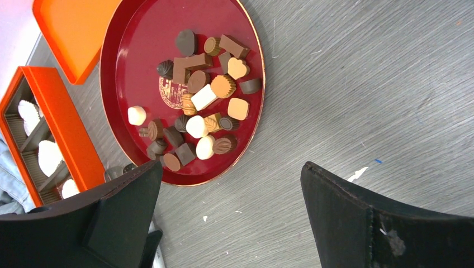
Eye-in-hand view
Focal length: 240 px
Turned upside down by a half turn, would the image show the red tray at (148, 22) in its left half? no
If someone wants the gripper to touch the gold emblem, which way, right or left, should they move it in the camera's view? left
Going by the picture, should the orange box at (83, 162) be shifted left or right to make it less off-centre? right
